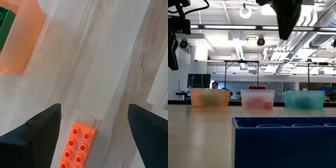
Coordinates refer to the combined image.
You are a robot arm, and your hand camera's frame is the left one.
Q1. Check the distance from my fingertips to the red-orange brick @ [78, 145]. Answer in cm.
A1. 11.1

